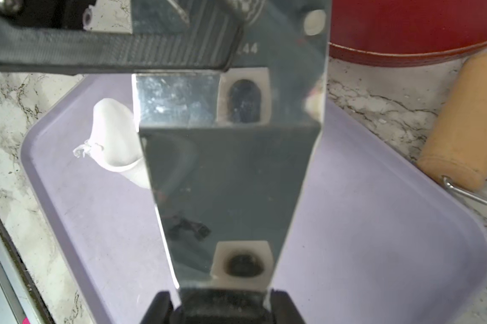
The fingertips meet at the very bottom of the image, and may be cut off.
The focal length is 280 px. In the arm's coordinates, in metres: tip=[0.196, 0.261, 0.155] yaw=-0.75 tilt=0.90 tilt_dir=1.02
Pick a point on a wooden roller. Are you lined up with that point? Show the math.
Wooden roller: at (470, 117)
Where the gripper would land, going straight down: (216, 311)
Error right in the picture ≈ 0.156 m
Error up in the picture ≈ 0.108 m
Picture right, in the arm's axes = (cos(yaw), sin(yaw)) = (cos(-0.75), sin(-0.75)) = (0.732, -0.682)
Picture up, in the arm's axes = (-sin(yaw), cos(yaw)) = (0.682, 0.732)
Move = error right × picture right + error up × picture up = 0.156 × (0.732, -0.682) + 0.108 × (0.682, 0.732) = (0.188, -0.027) m
Target = tip + move = (0.196, 0.261) + (0.188, -0.027) = (0.384, 0.234) m
Distance to move = √(0.188² + (-0.027)²) = 0.190 m
Lined up (within 0.02 m)? 0.190 ≥ 0.02, so no
